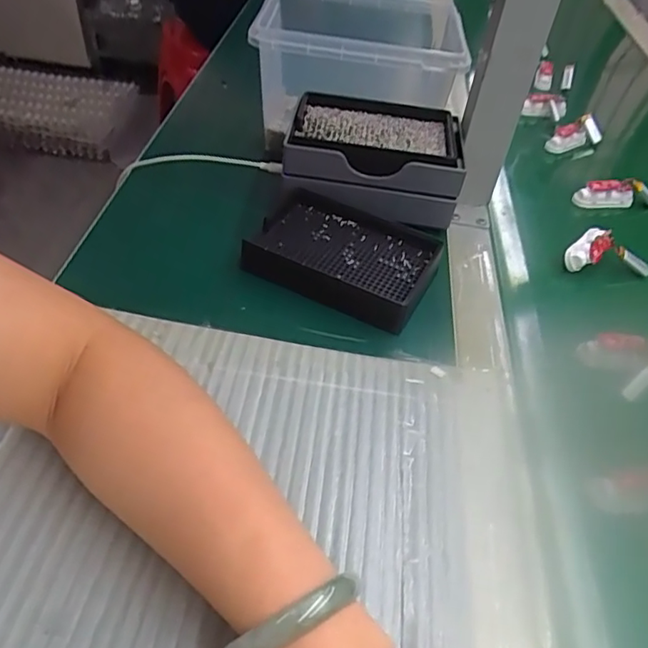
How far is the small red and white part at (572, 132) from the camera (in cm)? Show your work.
Edge pixels: (544, 147), (598, 126)
Actual size ≈ 6.6 cm
Size in the image = sqrt((598 - 544)^2 + (147 - 126)^2) = 58 px
Focal length ≈ 570 px
Depth = focal length * actual size / size in the image = 570 * 6.6 / 58 = 64.9 cm
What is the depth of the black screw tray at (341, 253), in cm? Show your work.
Edge pixels: (263, 221), (426, 291)
Actual size ≈ 14.2 cm
Size in the image = sqrt((426 - 263)^2 + (291 - 221)^2) = 177 px
Depth = focal length * actual size / size in the image = 570 * 14.2 / 177 = 45.7 cm
